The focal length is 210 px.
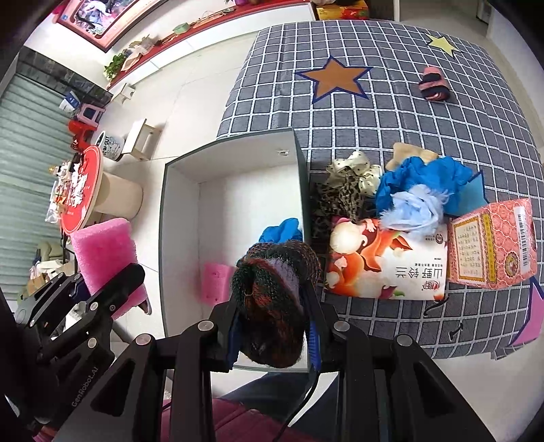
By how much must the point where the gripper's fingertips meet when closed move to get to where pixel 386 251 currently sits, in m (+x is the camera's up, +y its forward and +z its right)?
(0.016, 0.076, 0.120)

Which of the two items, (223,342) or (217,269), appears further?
(217,269)

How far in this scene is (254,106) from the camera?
358mm

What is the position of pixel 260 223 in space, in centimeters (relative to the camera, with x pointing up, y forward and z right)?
(1.4, 32.1, -2.2)

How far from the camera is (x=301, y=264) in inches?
4.50

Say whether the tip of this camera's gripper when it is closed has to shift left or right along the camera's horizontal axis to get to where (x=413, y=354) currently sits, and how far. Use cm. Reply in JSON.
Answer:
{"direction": "right", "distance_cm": 5.0}

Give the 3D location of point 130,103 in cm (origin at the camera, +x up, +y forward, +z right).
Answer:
(152.2, 167.5, -169.2)

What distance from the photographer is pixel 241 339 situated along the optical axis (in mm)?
91

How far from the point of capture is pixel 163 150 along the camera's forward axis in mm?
1246

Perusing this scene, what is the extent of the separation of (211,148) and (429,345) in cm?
42.7

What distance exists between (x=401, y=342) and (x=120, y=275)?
0.532ft

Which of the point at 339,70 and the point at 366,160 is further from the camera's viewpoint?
the point at 339,70

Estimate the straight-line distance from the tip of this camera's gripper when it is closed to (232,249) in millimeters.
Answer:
213

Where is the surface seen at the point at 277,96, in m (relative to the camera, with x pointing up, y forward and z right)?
(0.268, 0.349, 0.007)

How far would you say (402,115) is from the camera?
269mm

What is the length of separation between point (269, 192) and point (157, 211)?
3.696 feet

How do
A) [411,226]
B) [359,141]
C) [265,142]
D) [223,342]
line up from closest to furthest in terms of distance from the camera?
[223,342]
[411,226]
[265,142]
[359,141]

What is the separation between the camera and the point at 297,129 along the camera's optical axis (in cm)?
33.0

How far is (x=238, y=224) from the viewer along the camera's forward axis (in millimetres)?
333

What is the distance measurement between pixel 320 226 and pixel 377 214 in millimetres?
71

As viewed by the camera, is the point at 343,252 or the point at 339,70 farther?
the point at 339,70

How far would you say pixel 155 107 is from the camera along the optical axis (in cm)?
140.2

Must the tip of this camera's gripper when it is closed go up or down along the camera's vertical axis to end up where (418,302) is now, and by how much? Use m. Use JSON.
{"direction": "down", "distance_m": 0.062}

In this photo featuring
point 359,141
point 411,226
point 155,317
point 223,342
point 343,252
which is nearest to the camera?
point 223,342

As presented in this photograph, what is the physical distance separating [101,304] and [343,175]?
0.29 m

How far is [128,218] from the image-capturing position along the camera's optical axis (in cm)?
123.3

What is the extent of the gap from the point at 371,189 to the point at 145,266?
135.6 centimetres
